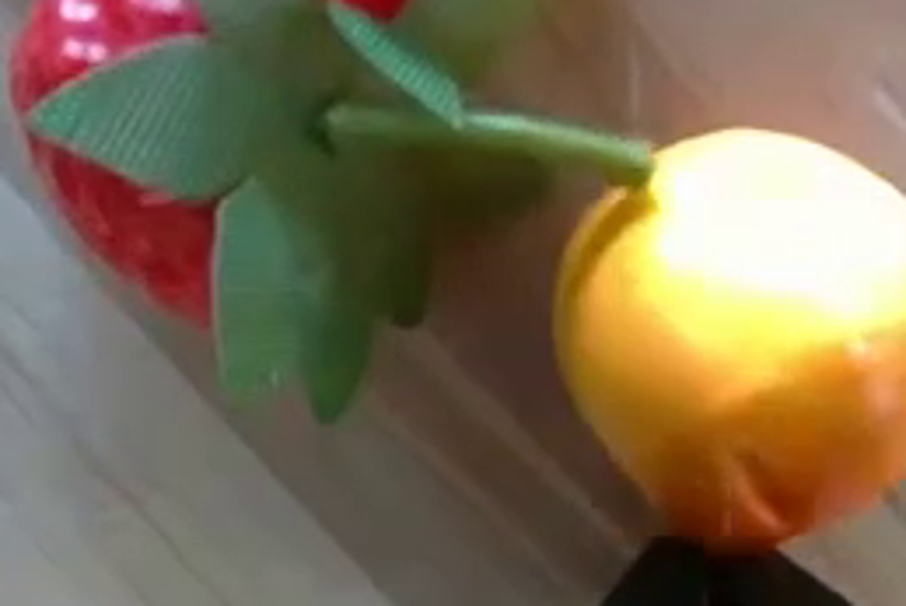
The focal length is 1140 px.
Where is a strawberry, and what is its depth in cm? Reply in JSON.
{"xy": [155, 103], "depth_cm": 7.4}
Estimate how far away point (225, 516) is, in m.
0.110
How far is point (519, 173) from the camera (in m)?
0.101
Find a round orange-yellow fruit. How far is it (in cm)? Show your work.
Location: (757, 327)
Endpoints: (647, 177), (882, 491)
Apparent span = √((882 − 647)² + (491 − 177)²) = 392 px
Actual span ≈ 3.1 cm
Depth = focal length × actual span / apparent span = 1140 × 3.1 / 392 = 9.0 cm
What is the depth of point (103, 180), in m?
0.077
